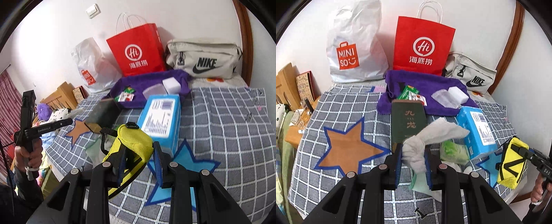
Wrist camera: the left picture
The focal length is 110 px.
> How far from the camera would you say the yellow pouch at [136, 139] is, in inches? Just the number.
4.2
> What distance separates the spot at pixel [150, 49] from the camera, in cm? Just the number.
39.5
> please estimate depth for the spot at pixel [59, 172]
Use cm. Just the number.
26.8
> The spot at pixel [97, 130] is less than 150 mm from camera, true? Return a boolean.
false
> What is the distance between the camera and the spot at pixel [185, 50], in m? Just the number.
0.345
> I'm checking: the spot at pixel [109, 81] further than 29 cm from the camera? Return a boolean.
true
